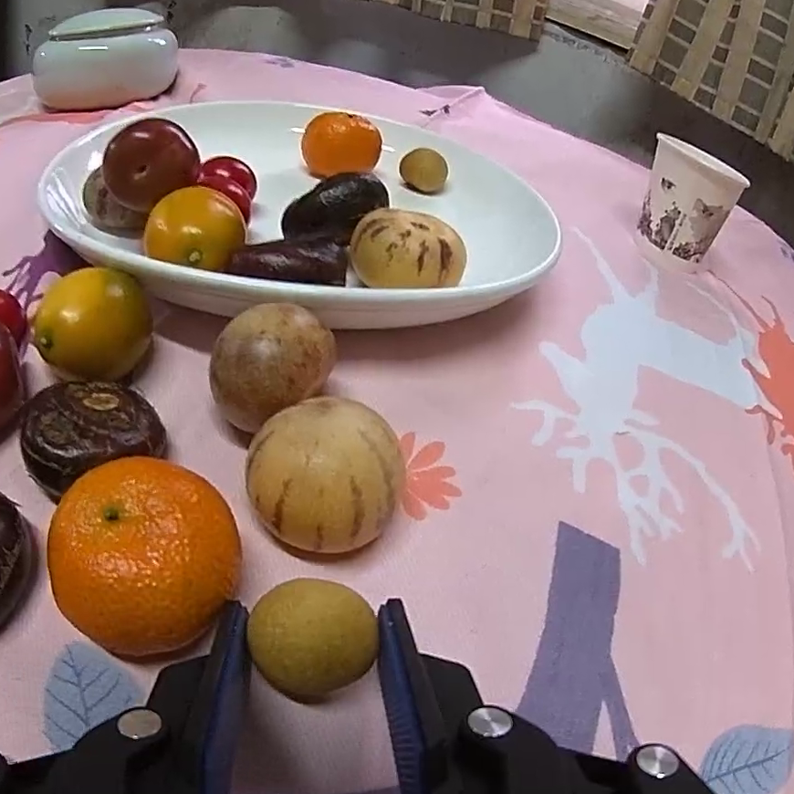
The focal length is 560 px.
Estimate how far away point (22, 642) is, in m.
0.122
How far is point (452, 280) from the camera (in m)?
0.198
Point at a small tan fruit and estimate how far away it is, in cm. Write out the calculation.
Location: (326, 466)
Edges: (246, 462), (401, 488)
Apparent size = sqrt((401 - 246)^2 + (488 - 462)^2) = 157 px
Physical size ≈ 3.9 cm
Distance = focal length * physical size / apparent size = 560 * 3.9 / 157 = 13.9 cm
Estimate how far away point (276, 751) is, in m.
0.115
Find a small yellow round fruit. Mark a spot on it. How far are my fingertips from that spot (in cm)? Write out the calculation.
Where the fingertips would meet: at (322, 630), depth ≈ 12.9 cm
Small yellow round fruit: at (311, 631), depth ≈ 10.7 cm
Ahead = object depth - fingertip depth = 10.7 - 12.9 = -2.2 cm
Right of the fingertips ≈ -0.2 cm
Down from the fingertips ≈ -0.6 cm
Total distance = sqrt(ahead^2 + right^2 + down^2) = sqrt((-2.2)^2 + (-0.2)^2 + (-0.6)^2) = 2.3 cm
